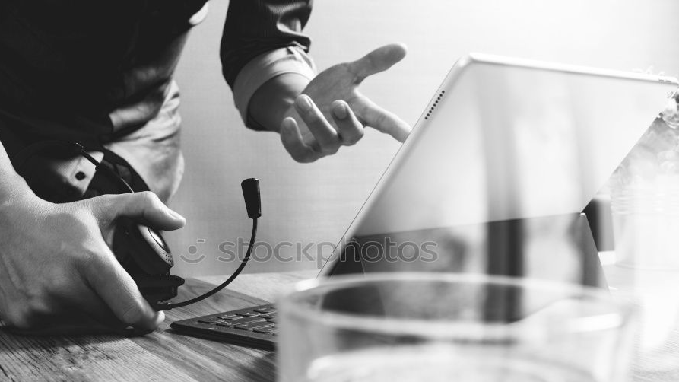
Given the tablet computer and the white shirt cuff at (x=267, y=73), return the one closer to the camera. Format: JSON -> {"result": "tablet computer"}
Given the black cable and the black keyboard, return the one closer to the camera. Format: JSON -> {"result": "black keyboard"}
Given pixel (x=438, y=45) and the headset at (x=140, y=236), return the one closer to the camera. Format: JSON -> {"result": "headset at (x=140, y=236)"}
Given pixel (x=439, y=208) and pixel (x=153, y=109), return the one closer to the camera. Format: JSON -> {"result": "pixel (x=439, y=208)"}
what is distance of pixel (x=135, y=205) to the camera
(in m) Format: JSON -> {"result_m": 0.732}
